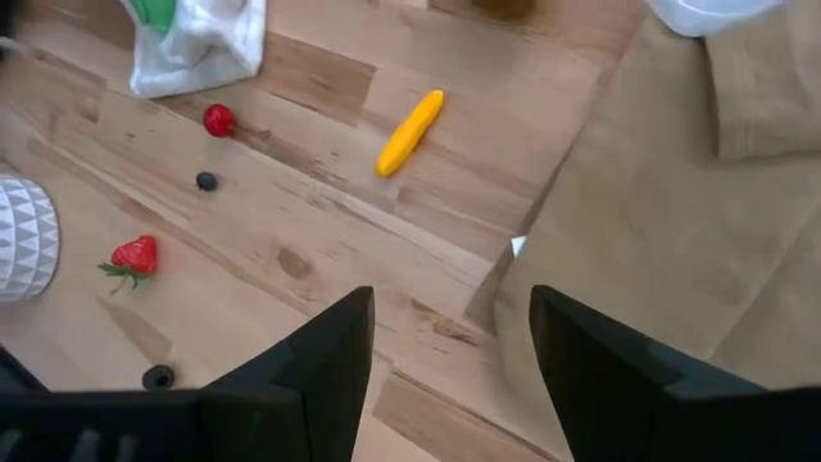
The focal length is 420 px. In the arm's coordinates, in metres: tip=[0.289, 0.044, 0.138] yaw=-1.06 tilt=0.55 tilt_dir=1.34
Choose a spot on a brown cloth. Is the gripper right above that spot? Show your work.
Brown cloth: pixel (674, 238)
Where the gripper would land: (538, 265)
Offset right in the image ≈ 0.067 m
Offset up in the image ≈ 0.015 m
Image right, in the arm's axes = (cos(yaw), sin(yaw)) = (cos(-1.06), sin(-1.06)) = (0.489, -0.872)
Image up, in the arm's axes = (-sin(yaw), cos(yaw)) = (0.872, 0.489)
Move = offset right × image right + offset up × image up = 0.067 × (0.489, -0.872) + 0.015 × (0.872, 0.489) = (0.046, -0.051) m
Target = tip + move = (0.289, 0.044) + (0.046, -0.051) = (0.335, -0.007) m
Distance to move = √(0.046² + (-0.051)²) = 0.069 m
Lined up (within 0.02 m)? 0.069 ≥ 0.02, so no
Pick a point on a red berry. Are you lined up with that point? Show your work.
Red berry: pixel (218, 116)
Where the gripper would land: (538, 265)
Offset right in the image ≈ -0.234 m
Offset up in the image ≈ 0.107 m
Image right, in the arm's axes = (cos(yaw), sin(yaw)) = (cos(-1.06), sin(-1.06)) = (0.489, -0.872)
Image up, in the arm's axes = (-sin(yaw), cos(yaw)) = (0.872, 0.489)
Move = offset right × image right + offset up × image up = -0.234 × (0.489, -0.872) + 0.107 × (0.872, 0.489) = (-0.021, 0.256) m
Target = tip + move = (0.289, 0.044) + (-0.021, 0.256) = (0.268, 0.300) m
Distance to move = √((-0.021)² + 0.256²) = 0.257 m
Lined up (within 0.02 m)? 0.257 ≥ 0.02, so no
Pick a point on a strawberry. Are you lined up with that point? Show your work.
Strawberry: pixel (132, 265)
Where the gripper would land: (538, 265)
Offset right in the image ≈ -0.322 m
Offset up in the image ≈ -0.009 m
Image right, in the arm's axes = (cos(yaw), sin(yaw)) = (cos(-1.06), sin(-1.06)) = (0.489, -0.872)
Image up, in the arm's axes = (-sin(yaw), cos(yaw)) = (0.872, 0.489)
Move = offset right × image right + offset up × image up = -0.322 × (0.489, -0.872) + (-0.009) × (0.872, 0.489) = (-0.165, 0.276) m
Target = tip + move = (0.289, 0.044) + (-0.165, 0.276) = (0.124, 0.320) m
Distance to move = √((-0.165)² + 0.276²) = 0.322 m
Lined up (within 0.02 m)? 0.322 ≥ 0.02, so no
